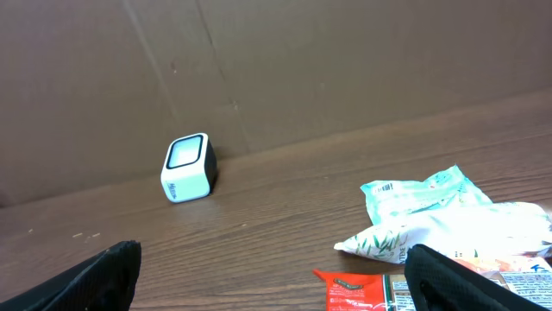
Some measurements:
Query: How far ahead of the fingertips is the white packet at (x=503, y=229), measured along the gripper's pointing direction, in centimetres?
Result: 13.6 centimetres
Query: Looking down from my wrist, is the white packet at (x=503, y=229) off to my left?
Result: no
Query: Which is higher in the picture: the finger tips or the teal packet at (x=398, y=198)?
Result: the teal packet at (x=398, y=198)
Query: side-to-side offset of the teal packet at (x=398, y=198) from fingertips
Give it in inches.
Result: 5.9 inches right
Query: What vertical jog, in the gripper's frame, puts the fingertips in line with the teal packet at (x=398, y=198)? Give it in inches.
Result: 4.6 inches down
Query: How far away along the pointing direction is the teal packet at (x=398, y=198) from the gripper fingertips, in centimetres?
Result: 21.6 centimetres
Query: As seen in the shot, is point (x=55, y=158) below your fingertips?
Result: no
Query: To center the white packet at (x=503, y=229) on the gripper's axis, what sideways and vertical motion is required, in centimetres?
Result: 21.4 centimetres right / 10.0 centimetres down
